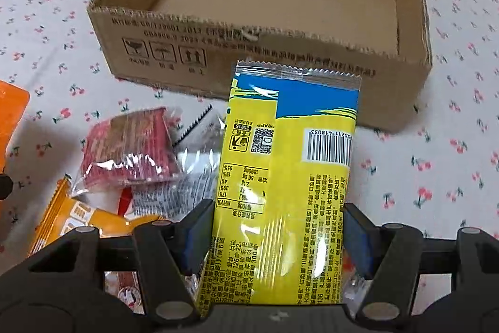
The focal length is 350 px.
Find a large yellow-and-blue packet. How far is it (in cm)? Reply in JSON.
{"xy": [276, 249], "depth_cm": 12.9}
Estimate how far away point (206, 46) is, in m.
0.23
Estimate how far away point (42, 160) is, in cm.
23.8
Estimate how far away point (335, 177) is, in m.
0.14
